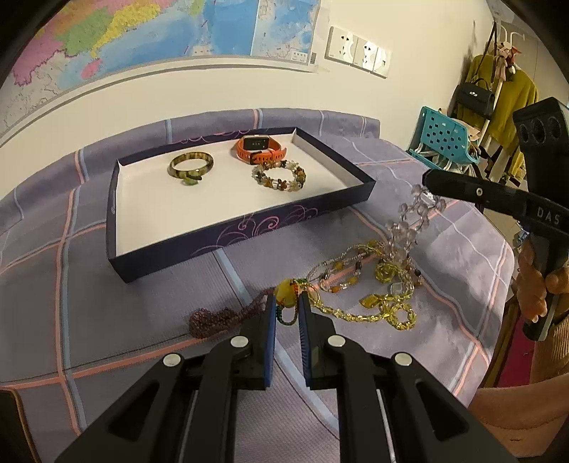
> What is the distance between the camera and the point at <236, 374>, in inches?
2.6 inches
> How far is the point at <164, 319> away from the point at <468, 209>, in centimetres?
55.0 centimetres
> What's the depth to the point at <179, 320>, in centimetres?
13.8 centimetres
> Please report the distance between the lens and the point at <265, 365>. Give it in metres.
0.071 metres
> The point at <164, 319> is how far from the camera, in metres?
0.136 metres
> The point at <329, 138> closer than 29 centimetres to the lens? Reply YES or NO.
NO
